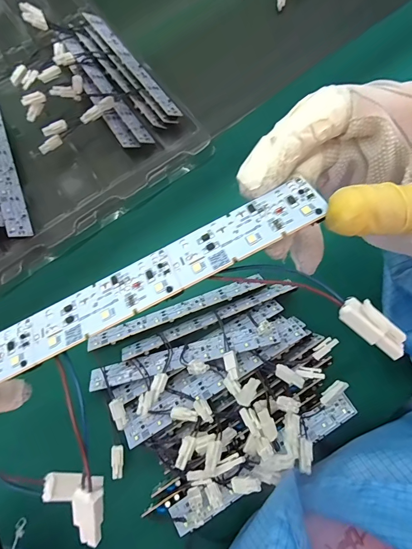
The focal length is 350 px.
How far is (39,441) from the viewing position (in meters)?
0.352

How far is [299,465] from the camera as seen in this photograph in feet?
0.877

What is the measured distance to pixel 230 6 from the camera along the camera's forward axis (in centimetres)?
48.8

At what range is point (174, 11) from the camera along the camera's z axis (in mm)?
489

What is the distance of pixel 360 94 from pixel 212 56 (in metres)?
0.428

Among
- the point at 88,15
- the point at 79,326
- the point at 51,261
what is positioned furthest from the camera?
the point at 88,15

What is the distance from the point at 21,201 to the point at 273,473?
36.8 cm

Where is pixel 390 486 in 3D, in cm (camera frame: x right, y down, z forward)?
(11.3, 13.0, 21.4)

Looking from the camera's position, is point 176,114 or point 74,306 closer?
point 74,306

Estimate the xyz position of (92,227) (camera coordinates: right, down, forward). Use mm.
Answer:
(-125, -52, 386)

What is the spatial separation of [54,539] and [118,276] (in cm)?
32.1

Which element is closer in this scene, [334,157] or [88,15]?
[334,157]

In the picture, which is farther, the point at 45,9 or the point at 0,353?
the point at 45,9

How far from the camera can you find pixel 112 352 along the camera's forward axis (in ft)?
1.160

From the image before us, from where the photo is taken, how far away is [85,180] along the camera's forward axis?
41.3 cm

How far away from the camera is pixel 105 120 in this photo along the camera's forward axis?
0.410 m

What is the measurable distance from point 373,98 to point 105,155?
0.348 meters

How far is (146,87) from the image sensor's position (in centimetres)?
41.1

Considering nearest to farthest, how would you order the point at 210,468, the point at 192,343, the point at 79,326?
1. the point at 79,326
2. the point at 210,468
3. the point at 192,343

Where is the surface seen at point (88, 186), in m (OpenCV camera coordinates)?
(-0.138, -0.103, 0.409)

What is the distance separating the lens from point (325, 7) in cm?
48.6

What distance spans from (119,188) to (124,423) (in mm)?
247

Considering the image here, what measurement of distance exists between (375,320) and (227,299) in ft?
0.784
